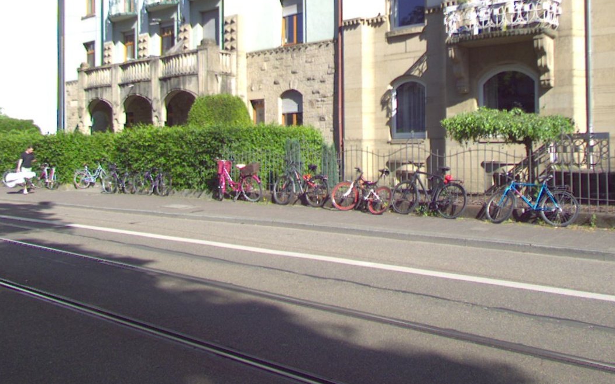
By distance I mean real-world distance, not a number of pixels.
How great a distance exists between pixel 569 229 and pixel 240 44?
16.6 m

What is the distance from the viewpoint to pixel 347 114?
20.4 m

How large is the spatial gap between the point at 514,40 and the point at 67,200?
46.9 ft

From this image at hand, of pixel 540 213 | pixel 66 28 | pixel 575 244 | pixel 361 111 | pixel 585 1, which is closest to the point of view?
pixel 575 244

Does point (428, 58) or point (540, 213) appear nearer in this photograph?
point (540, 213)

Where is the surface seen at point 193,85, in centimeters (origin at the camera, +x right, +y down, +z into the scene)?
(-455, -413, 2292)

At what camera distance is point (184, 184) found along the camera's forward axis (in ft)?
56.7

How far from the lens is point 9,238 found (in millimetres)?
10342

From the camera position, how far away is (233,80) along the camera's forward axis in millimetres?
23456

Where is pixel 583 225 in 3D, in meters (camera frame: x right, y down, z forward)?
(4.80, 0.56, 10.22)

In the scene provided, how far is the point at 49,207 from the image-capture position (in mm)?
17026

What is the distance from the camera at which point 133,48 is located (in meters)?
28.8

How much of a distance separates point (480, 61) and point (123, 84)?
15956 mm

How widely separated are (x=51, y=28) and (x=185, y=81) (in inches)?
804

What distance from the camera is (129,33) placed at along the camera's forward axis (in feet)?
94.3

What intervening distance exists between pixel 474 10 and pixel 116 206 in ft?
36.9

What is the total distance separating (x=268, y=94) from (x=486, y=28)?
32.1 feet

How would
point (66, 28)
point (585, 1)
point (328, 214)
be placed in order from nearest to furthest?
point (328, 214), point (585, 1), point (66, 28)

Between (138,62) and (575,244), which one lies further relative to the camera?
(138,62)

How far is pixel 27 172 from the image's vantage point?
20.8 metres

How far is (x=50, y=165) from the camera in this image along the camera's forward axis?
72.8ft

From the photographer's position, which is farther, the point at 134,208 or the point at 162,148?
the point at 162,148

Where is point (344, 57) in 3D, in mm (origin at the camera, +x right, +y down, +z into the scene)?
(1294, -4639, 20349)
